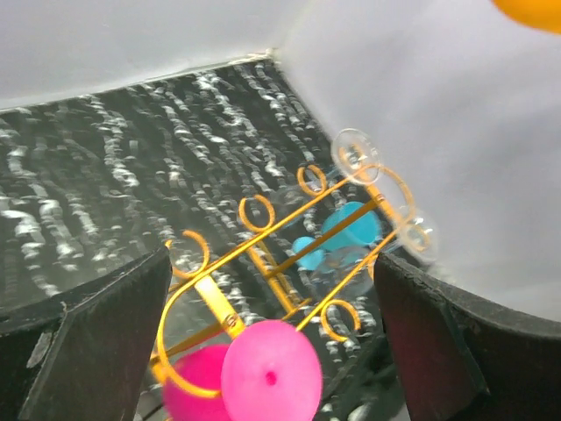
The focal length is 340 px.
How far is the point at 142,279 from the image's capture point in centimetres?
11.8

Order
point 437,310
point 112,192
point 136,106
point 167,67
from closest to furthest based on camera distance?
point 437,310 < point 112,192 < point 136,106 < point 167,67

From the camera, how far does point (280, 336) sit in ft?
0.813

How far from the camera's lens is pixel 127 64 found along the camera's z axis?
66.4 cm

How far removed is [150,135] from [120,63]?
0.146 meters

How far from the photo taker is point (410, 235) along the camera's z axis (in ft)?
1.225

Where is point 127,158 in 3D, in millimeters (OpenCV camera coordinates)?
(-266, -99, 621)

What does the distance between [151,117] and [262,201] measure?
278 millimetres

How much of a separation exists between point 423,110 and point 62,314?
2.744 ft

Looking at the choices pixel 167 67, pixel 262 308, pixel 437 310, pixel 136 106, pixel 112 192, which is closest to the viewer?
pixel 437 310

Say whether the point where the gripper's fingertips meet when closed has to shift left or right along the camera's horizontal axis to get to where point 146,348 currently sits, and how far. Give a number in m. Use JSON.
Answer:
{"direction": "left", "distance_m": 0.044}

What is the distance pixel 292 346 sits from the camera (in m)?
0.249

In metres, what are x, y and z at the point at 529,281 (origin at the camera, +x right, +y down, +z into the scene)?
(0.578, 0.156, 0.767)

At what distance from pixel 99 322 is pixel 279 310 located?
57.6 centimetres

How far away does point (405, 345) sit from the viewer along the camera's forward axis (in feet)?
0.365

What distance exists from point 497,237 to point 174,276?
0.707m

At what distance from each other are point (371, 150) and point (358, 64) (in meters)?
0.529

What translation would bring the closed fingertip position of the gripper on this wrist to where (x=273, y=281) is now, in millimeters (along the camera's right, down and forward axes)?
(2, 114, 511)

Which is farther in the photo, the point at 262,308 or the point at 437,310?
the point at 262,308

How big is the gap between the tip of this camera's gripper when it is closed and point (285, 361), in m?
0.127

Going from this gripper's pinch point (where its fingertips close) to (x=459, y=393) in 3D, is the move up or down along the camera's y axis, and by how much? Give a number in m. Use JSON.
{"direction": "down", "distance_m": 0.023}

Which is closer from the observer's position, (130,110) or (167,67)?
(130,110)

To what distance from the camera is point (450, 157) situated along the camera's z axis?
777mm

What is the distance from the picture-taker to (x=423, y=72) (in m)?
0.742

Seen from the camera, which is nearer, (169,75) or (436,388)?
(436,388)

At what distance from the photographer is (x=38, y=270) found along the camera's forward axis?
18.96 inches

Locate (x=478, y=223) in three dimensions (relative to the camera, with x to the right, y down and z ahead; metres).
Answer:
(0.475, 0.024, 0.794)
